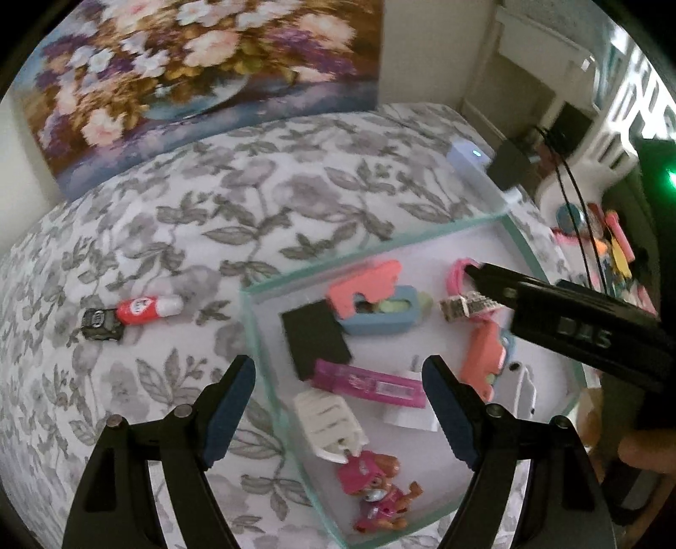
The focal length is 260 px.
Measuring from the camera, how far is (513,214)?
0.29m

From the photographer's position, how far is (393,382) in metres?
0.16

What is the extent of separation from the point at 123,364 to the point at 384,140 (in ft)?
1.37

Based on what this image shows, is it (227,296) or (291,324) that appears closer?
(291,324)

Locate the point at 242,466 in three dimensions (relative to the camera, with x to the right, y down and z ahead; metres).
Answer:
(-0.076, 0.143, 0.165)

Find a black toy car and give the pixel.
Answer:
[99,323]

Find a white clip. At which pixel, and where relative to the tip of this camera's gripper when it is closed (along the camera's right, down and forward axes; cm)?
(330, 422), offset (-0.4, 4.5, 1.0)

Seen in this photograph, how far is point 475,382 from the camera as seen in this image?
17.8cm

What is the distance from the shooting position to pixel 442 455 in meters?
0.17

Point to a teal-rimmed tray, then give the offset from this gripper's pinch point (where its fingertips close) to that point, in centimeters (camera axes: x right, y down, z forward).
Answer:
(249, 321), offset (-6.5, -1.1, 5.6)

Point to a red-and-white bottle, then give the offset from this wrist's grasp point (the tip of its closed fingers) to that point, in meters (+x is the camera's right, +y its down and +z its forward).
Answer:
(144, 311), offset (-0.176, -0.016, 0.059)

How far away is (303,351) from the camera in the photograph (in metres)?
0.18

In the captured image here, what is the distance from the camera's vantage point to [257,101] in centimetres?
29.1

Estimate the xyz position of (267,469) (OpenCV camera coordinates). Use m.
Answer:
(-0.055, 0.144, 0.166)

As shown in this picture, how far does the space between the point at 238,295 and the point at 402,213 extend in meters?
0.19

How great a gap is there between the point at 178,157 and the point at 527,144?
17.99 inches

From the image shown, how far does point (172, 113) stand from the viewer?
253 millimetres

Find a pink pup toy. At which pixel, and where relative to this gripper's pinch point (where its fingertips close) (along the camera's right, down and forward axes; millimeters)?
(376,498), offset (28, 111, 6)

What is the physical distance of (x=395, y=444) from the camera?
0.18 m

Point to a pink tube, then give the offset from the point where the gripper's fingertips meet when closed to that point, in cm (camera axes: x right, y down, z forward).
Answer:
(368,384), offset (2.0, 2.6, 2.8)

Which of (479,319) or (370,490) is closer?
(370,490)

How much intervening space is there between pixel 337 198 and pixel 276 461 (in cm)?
25.9

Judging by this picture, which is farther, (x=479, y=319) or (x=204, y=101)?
(x=204, y=101)
